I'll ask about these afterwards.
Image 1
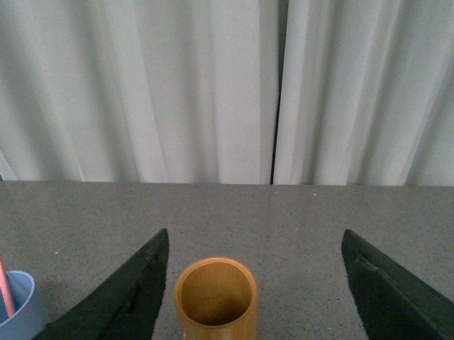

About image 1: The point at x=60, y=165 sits 0.736 m from the camera.
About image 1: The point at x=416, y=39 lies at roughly 0.518 m from the camera.
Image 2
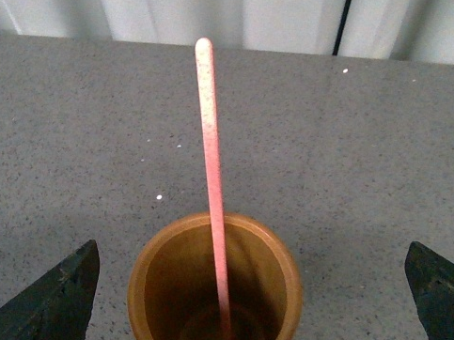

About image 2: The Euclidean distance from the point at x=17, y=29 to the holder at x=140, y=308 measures 0.549 m.
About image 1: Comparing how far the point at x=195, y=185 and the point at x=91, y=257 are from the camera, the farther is the point at x=195, y=185.
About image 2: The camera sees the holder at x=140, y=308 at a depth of 0.170 m.
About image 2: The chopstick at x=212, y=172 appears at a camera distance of 0.173 m.
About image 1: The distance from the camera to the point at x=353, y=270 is 0.094 m.
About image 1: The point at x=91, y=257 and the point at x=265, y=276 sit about 0.297 m from each other.
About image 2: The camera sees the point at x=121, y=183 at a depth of 0.370 m.
